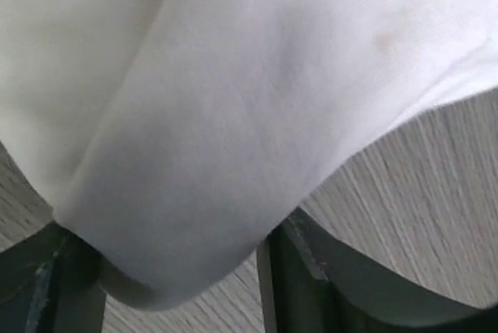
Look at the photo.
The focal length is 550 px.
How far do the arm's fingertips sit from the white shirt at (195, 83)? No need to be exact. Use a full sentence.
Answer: The gap between the jaw tips and the white shirt at (195, 83) is about 2 in.
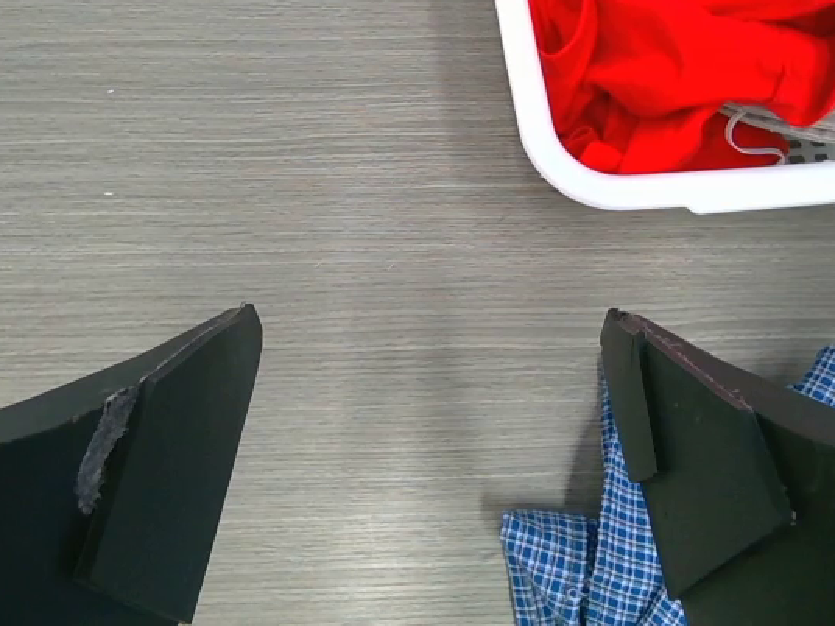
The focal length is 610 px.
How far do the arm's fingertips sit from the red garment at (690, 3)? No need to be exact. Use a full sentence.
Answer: The gap between the jaw tips and the red garment at (690, 3) is about 7 in.
